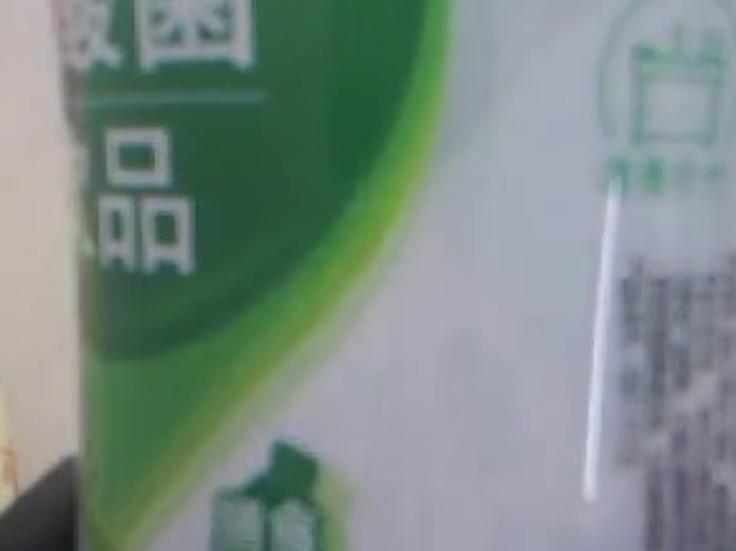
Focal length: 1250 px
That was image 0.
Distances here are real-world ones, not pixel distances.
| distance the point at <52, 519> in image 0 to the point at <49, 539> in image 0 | 0.003 metres |
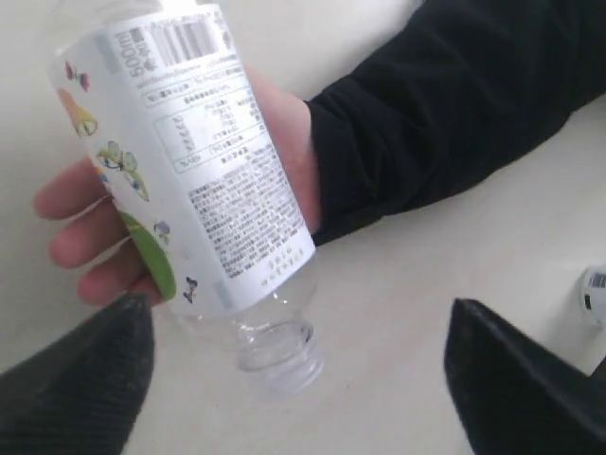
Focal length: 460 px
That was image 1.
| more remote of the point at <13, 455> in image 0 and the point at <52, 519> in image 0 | The point at <13, 455> in image 0 |
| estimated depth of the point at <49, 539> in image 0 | 0.099 metres |
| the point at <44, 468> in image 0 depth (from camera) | 0.236 metres |
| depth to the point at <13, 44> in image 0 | 0.244 metres |
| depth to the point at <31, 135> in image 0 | 0.242 metres |
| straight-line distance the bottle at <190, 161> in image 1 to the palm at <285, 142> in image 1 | 0.075 metres |
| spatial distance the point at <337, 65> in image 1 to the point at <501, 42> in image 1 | 0.117 metres |
